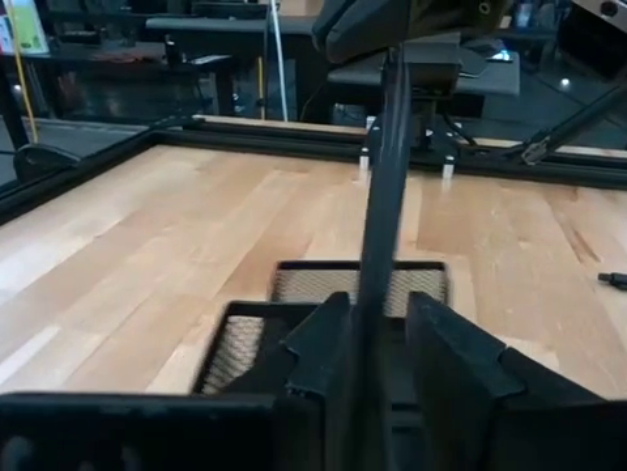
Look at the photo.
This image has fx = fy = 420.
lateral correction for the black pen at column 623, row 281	Right.
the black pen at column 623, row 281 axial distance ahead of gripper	21.1 centimetres.
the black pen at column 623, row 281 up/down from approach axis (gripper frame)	Down: 9.2 centimetres.
